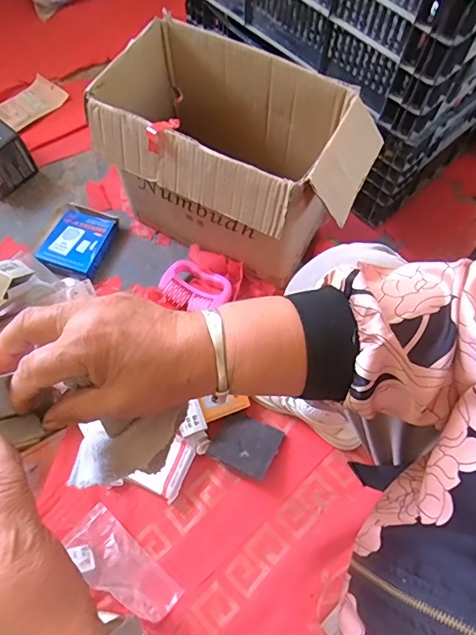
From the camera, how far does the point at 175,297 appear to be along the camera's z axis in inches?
35.50

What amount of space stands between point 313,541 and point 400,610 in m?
0.526

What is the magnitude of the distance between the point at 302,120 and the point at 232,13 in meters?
0.303

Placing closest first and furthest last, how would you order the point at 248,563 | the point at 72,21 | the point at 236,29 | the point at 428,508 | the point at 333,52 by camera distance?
1. the point at 428,508
2. the point at 248,563
3. the point at 333,52
4. the point at 236,29
5. the point at 72,21

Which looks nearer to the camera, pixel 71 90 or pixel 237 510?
pixel 237 510

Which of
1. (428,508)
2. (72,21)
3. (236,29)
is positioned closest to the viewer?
(428,508)

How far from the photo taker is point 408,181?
915mm

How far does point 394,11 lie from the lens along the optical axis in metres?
0.672

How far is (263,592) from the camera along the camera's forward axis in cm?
70.6

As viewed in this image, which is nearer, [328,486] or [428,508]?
[428,508]

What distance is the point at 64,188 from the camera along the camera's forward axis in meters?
1.047

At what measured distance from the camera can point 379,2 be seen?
680 mm

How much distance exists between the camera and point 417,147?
0.827 m

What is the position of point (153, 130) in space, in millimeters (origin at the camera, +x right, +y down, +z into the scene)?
(-123, -272, 688)

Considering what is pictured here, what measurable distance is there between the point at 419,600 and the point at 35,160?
3.643 ft

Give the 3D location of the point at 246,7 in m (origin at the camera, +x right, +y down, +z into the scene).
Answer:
(0.016, -0.583, 0.889)

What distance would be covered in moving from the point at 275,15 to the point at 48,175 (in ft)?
1.911

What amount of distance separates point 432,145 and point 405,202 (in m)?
0.152

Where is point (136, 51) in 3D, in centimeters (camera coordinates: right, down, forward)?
(-16.4, -43.1, 76.5)

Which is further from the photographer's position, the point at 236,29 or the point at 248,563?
the point at 236,29

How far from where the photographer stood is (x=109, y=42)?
1.290 meters

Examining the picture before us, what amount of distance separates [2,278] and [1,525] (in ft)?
1.881

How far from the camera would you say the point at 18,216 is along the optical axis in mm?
1025
